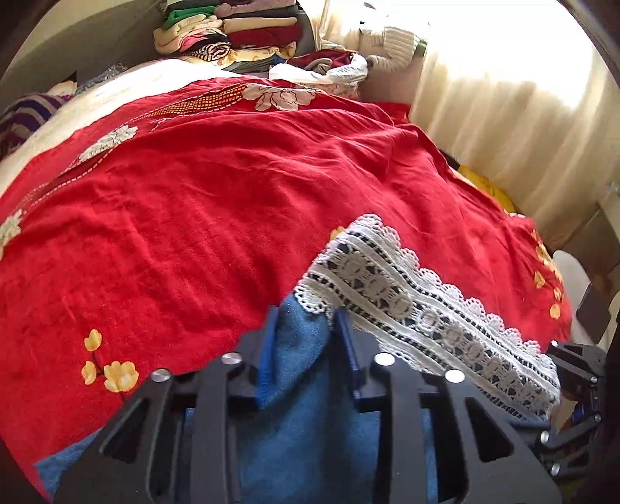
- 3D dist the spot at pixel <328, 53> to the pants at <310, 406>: 160.6 cm.
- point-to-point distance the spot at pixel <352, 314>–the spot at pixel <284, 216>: 7.6 cm.
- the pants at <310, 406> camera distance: 9.1 cm.
